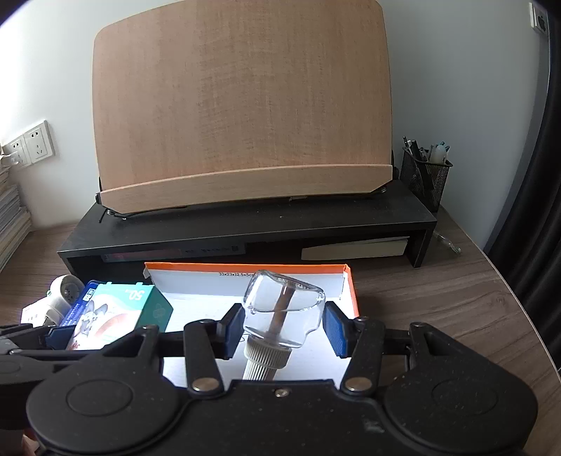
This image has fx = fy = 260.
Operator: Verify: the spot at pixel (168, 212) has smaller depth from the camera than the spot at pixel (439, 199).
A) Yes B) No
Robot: A) Yes
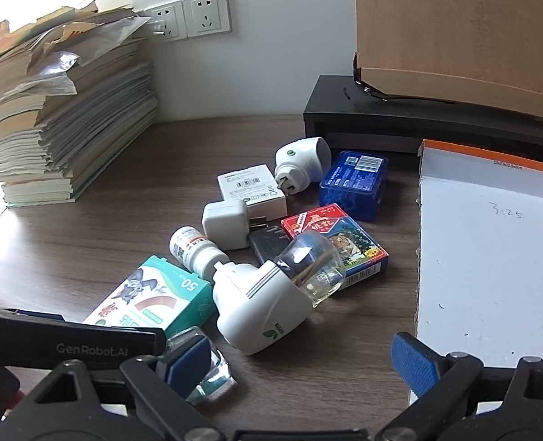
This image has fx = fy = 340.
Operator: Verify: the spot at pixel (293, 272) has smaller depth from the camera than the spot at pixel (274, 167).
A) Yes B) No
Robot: A) Yes
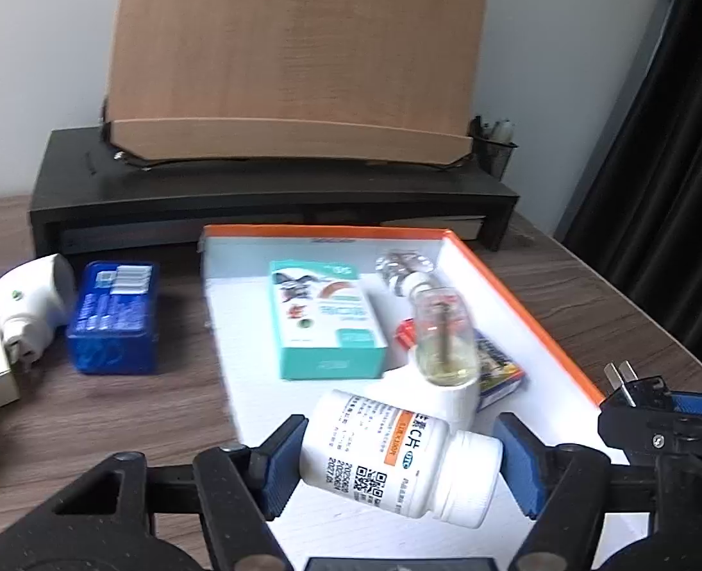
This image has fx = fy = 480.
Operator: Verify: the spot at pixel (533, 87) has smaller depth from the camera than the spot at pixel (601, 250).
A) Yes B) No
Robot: A) Yes
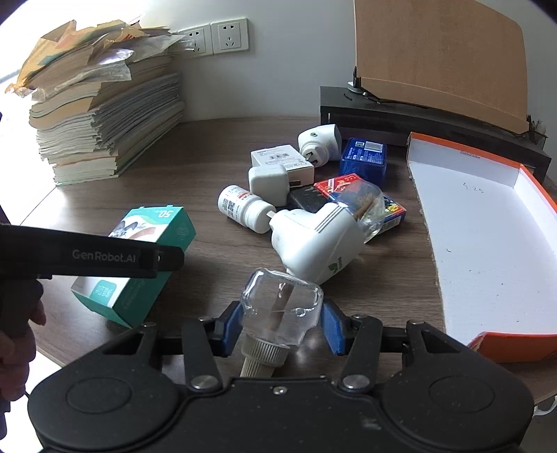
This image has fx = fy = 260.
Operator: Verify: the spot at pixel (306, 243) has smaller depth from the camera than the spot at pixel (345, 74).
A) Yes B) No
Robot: A) Yes
